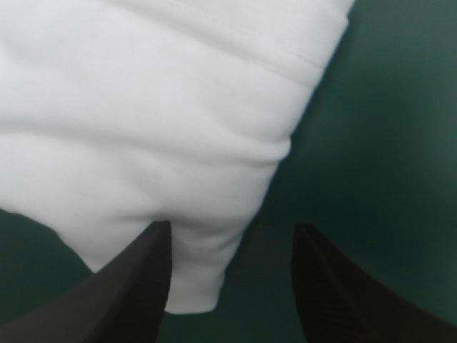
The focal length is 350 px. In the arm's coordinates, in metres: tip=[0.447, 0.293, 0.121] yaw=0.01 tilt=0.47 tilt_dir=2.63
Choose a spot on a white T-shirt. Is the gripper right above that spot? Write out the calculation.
White T-shirt: at (143, 107)
Spot straight below the gripper: (252, 228)
Gap right in the image ≈ -0.026 m
Gap up in the image ≈ 0.047 m
Image right, in the arm's axes = (cos(yaw), sin(yaw)) = (cos(0.01), sin(0.01)) = (1.000, 0.010)
Image up, in the arm's axes = (-sin(yaw), cos(yaw)) = (-0.010, 1.000)
Move = gap right * image right + gap up * image up = -0.026 * (1.000, 0.010) + 0.047 * (-0.010, 1.000) = (-0.026, 0.047) m
New position = tip + move = (0.447, 0.293) + (-0.026, 0.047) = (0.421, 0.340) m
Distance to move = sqrt((-0.026)^2 + 0.047^2) = 0.054 m
Lined up (within 0.02 m)? 0.054 >= 0.02, so no
